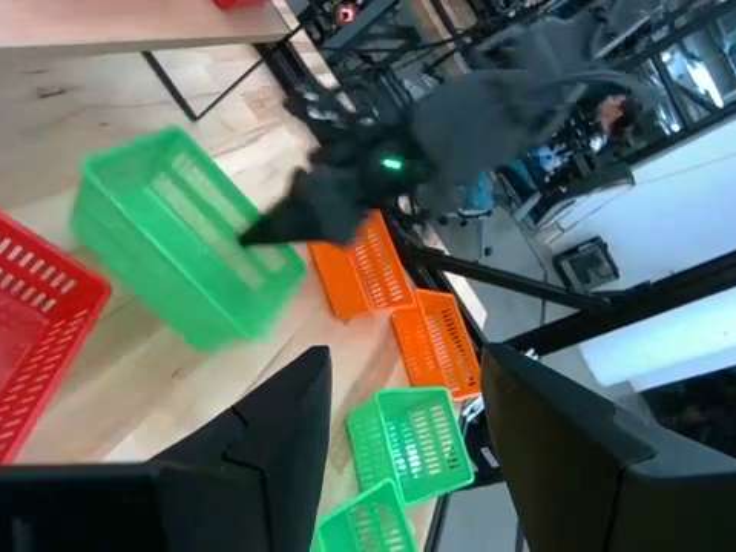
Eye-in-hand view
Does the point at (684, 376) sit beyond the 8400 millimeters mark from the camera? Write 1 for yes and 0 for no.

0

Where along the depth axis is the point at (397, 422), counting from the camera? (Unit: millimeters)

Estimated at 601 millimeters.

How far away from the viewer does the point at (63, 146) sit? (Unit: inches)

15.8 inches or so.

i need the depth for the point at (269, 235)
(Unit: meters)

About 0.384 meters.

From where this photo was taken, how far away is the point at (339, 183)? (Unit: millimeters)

Close to 322 millimeters.

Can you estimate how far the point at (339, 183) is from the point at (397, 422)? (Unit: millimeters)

Looks like 370 millimeters.

